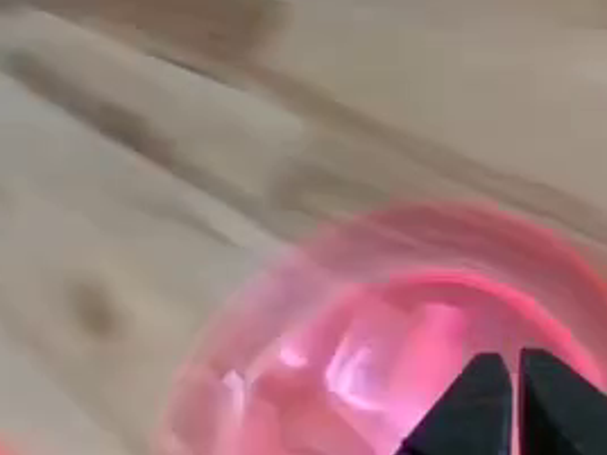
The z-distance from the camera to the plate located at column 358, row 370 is 232 mm.
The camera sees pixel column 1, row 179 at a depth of 425 mm.
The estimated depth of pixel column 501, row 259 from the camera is 212 mm.
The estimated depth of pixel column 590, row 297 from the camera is 189 mm.
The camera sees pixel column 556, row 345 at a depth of 191 mm.
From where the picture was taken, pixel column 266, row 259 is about 276 mm away.
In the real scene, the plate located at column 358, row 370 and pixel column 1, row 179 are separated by 269 mm, point to point.
